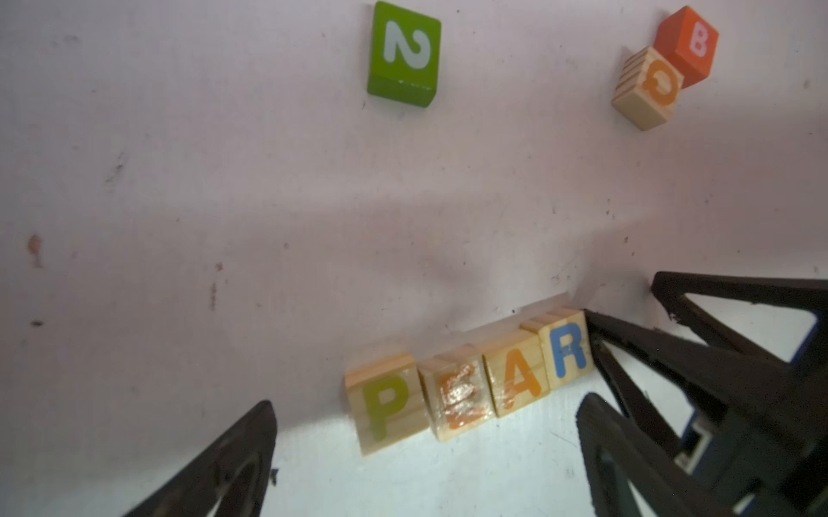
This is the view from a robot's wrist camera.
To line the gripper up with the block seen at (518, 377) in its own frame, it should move 49 millimeters to the right and 21 millimeters down.
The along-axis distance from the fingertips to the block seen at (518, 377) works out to 34 millimeters.
